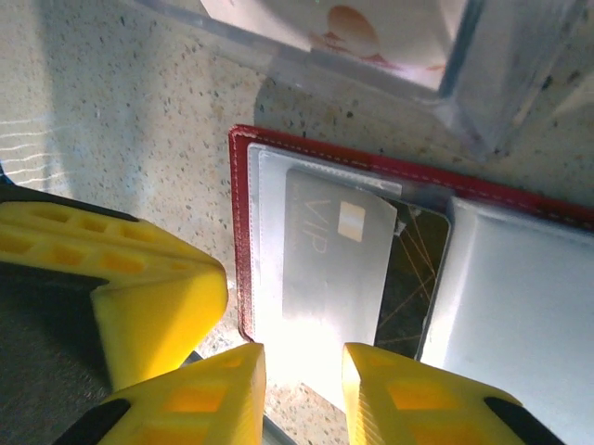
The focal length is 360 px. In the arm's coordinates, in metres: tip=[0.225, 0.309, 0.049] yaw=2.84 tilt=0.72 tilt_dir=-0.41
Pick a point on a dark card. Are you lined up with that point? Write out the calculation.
Dark card: pixel (413, 279)
Where the gripper would land if lowered vertically: (366, 308)
Gap right in the picture ≈ 0.014 m
Gap up in the picture ≈ 0.016 m
Picture right, in the arm's axes = (cos(yaw), sin(yaw)) = (cos(2.84), sin(2.84)) = (-0.955, 0.297)
Picture up, in the arm's axes = (-sin(yaw), cos(yaw)) = (-0.297, -0.955)
Move = gap right × picture right + gap up × picture up = 0.014 × (-0.955, 0.297) + 0.016 × (-0.297, -0.955) = (-0.018, -0.011) m
New position = tip + move = (0.225, 0.309) + (-0.018, -0.011) = (0.207, 0.298) m
Distance to move = √((-0.018)² + (-0.011)²) = 0.021 m
Lined up (within 0.02 m)? 0.021 ≥ 0.02, so no
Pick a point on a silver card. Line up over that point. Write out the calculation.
Silver card: pixel (329, 269)
Where the gripper would land if lowered vertically: (366, 308)
Gap right in the picture ≈ -0.014 m
Gap up in the picture ≈ 0.009 m
Picture right, in the arm's axes = (cos(yaw), sin(yaw)) = (cos(2.84), sin(2.84)) = (-0.955, 0.297)
Picture up, in the arm's axes = (-sin(yaw), cos(yaw)) = (-0.297, -0.955)
Move = gap right × picture right + gap up × picture up = -0.014 × (-0.955, 0.297) + 0.009 × (-0.297, -0.955) = (0.011, -0.013) m
New position = tip + move = (0.225, 0.309) + (0.011, -0.013) = (0.236, 0.296) m
Distance to move = √(0.011² + (-0.013)²) = 0.017 m
Lined up to begin with (within 0.02 m)? 0.017 < 0.02, so yes
